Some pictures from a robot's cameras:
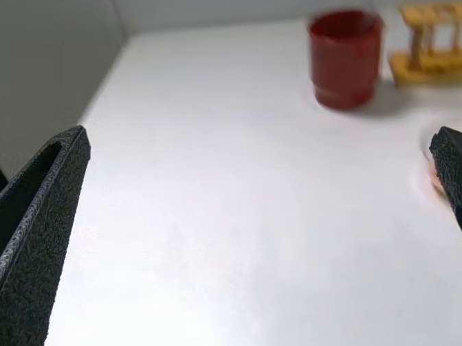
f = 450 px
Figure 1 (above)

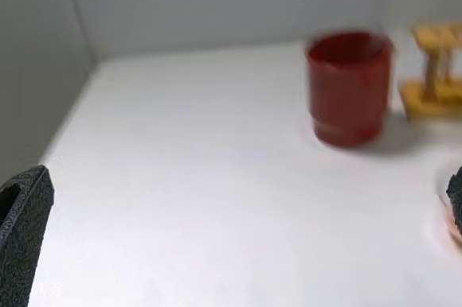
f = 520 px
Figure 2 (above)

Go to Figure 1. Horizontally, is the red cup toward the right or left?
right
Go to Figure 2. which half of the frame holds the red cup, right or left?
right
